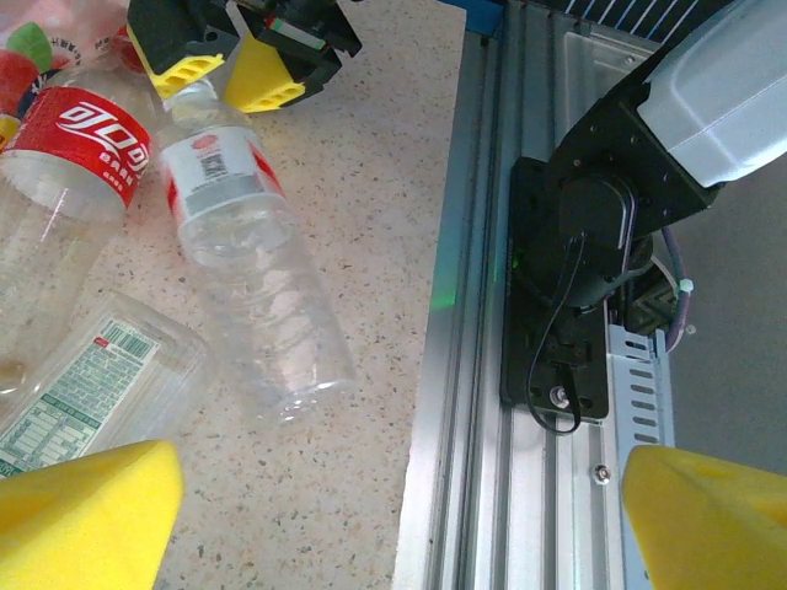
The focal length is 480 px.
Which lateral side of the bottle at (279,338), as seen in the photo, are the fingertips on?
right
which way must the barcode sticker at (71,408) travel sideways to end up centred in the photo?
right
